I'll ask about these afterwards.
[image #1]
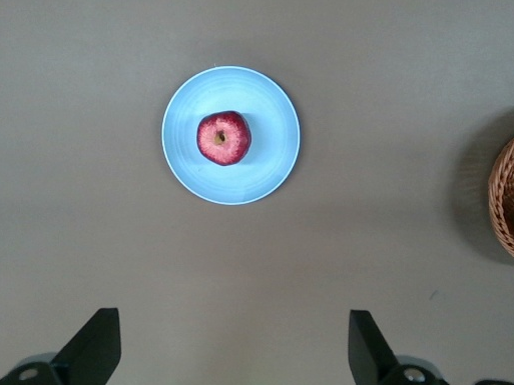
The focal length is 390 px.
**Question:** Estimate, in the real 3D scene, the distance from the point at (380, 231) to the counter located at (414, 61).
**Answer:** 10.2 inches

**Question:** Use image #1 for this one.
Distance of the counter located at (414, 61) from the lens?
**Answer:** 21.6 inches

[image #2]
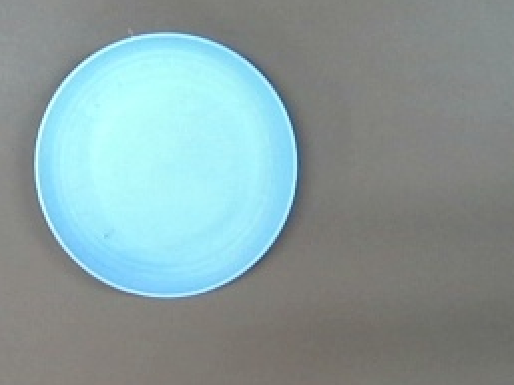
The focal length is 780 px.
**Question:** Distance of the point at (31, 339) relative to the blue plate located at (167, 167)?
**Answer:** 7.2 inches

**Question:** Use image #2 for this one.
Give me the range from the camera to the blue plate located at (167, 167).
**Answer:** 24.0 inches

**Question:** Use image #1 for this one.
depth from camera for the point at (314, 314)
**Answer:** 25.4 inches

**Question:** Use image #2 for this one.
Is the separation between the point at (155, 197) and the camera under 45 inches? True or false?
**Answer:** True

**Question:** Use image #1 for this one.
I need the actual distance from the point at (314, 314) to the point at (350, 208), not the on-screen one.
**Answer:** 7.4 inches

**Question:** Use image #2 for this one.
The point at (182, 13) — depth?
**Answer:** 23.9 inches

